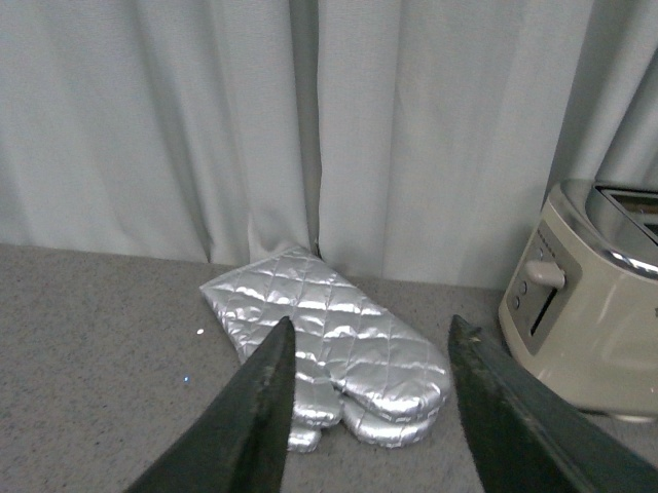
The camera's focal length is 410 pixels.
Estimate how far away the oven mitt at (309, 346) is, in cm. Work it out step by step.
Real size: about 27.6 cm
Edge pixels: (218, 278), (426, 433)
Size in the image = sqrt((426 - 218)^2 + (433 - 278)^2) = 259 px
Distance from the camera = focal length * real size / size in the image = 410 * 27.6 / 259 = 43.7 cm
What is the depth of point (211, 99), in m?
0.461
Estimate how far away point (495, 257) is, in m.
0.521
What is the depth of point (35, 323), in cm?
45.5
